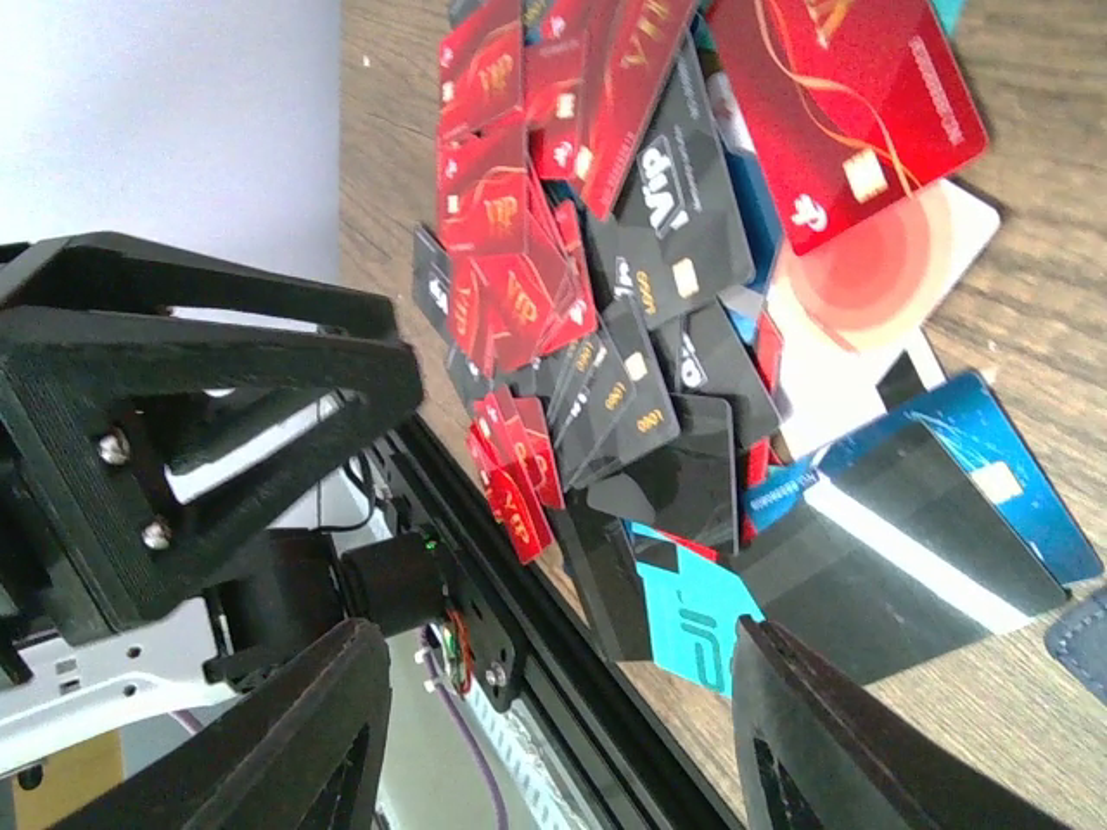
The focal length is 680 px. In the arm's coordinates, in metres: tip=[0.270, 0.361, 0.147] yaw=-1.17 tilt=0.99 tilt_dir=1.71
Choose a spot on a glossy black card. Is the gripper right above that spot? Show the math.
Glossy black card: at (893, 566)
Where the gripper would land: (996, 491)
Offset right in the picture ~ -0.023 m
Offset up in the picture ~ -0.029 m
Picture right, in the arm's axes = (cos(yaw), sin(yaw)) = (cos(-1.17), sin(-1.17)) = (0.390, -0.921)
Picture up, in the arm's axes = (-sin(yaw), cos(yaw)) = (0.921, 0.390)
Move = offset right * picture right + offset up * picture up = -0.023 * (0.390, -0.921) + (-0.029) * (0.921, 0.390) = (-0.036, 0.010) m
Goal = tip + move = (0.270, 0.361) + (-0.036, 0.010) = (0.234, 0.371) m
Length of the move = sqrt((-0.036)**2 + 0.010**2) = 0.037 m
Lined up (within 0.02 m)? 0.037 >= 0.02, so no
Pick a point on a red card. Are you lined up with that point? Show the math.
Red card: at (855, 102)
Where the gripper would land: (996, 491)
Offset right in the picture ~ -0.044 m
Offset up in the picture ~ 0.096 m
Picture right, in the arm's axes = (cos(yaw), sin(yaw)) = (cos(-1.17), sin(-1.17)) = (0.390, -0.921)
Picture up, in the arm's axes = (-sin(yaw), cos(yaw)) = (0.921, 0.390)
Move = offset right * picture right + offset up * picture up = -0.044 * (0.390, -0.921) + 0.096 * (0.921, 0.390) = (0.071, 0.078) m
Goal = tip + move = (0.270, 0.361) + (0.071, 0.078) = (0.341, 0.439) m
Length of the move = sqrt(0.071**2 + 0.078**2) = 0.105 m
Lined up (within 0.02 m)? 0.105 >= 0.02, so no
